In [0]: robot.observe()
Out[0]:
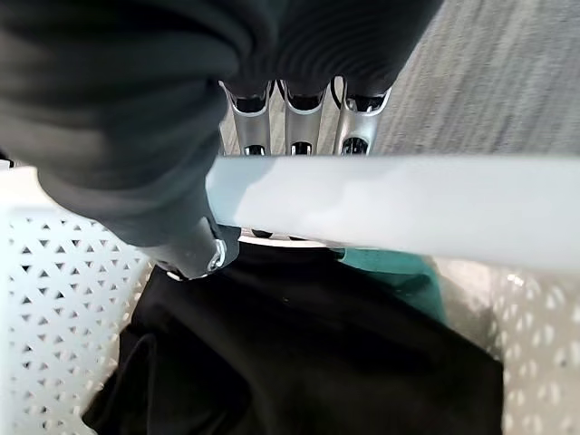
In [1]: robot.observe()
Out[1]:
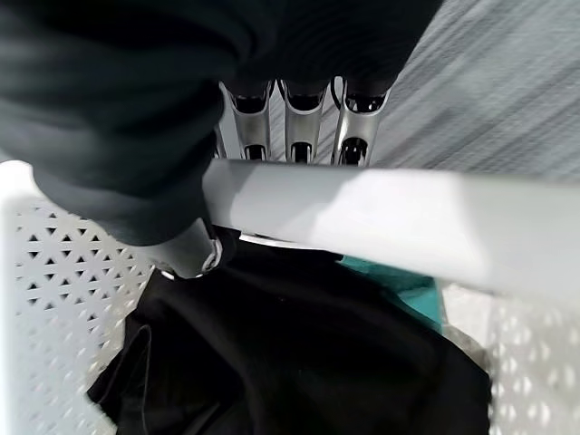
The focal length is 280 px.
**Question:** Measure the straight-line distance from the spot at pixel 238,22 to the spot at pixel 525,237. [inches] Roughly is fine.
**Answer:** 3 inches

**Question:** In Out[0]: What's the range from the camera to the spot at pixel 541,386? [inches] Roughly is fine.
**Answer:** 4 inches

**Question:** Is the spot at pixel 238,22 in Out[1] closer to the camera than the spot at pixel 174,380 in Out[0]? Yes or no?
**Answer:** yes

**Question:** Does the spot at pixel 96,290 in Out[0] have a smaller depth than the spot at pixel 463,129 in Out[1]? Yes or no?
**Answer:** yes

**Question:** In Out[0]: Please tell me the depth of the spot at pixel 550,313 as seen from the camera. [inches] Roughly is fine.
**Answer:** 4 inches

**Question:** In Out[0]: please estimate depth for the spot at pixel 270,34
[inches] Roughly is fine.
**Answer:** 2 inches

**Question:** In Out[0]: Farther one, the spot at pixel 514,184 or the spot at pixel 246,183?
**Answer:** the spot at pixel 246,183

